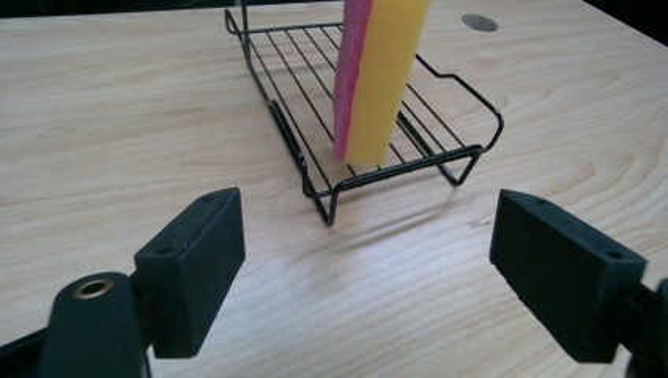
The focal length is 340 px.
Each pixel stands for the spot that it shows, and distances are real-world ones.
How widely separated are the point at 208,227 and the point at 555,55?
49.1cm

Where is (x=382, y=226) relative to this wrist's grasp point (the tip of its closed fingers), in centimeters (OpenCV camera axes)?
(2.2, 1.7, 11.6)

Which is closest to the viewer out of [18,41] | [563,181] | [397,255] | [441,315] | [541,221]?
[541,221]

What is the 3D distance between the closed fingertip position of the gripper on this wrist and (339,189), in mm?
77

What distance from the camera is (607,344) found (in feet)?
0.221

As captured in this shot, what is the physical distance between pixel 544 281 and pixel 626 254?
18mm

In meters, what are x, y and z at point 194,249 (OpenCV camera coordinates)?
(-0.029, 0.012, 0.070)

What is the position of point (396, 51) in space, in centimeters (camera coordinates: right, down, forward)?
(2.8, -6.2, 15.3)

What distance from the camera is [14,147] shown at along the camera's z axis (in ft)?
0.758

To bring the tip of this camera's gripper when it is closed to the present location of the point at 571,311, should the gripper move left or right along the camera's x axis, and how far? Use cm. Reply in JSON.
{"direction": "right", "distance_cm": 4.0}

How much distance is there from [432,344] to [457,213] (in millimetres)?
96

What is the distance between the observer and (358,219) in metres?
0.230

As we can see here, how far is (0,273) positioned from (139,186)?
0.262 feet

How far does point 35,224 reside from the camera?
0.651ft

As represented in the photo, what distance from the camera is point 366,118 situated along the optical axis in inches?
7.17

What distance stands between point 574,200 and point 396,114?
0.184 m

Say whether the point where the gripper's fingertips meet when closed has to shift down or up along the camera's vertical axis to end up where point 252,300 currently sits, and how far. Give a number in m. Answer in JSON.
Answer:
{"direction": "down", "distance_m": 0.053}

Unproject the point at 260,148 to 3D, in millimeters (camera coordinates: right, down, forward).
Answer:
(-56, -31, 259)

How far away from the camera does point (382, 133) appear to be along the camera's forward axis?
18.9 centimetres

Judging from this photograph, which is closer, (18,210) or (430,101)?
(18,210)

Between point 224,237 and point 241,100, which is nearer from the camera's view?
point 224,237

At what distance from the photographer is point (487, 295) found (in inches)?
8.15

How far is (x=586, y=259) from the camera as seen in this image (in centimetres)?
6.7

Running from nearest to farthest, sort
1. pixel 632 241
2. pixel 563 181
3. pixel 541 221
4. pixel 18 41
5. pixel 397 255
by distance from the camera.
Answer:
1. pixel 541 221
2. pixel 397 255
3. pixel 632 241
4. pixel 563 181
5. pixel 18 41

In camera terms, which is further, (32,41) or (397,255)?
(32,41)

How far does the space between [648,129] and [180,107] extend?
1.464 ft

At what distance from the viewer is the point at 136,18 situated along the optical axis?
35.4 cm
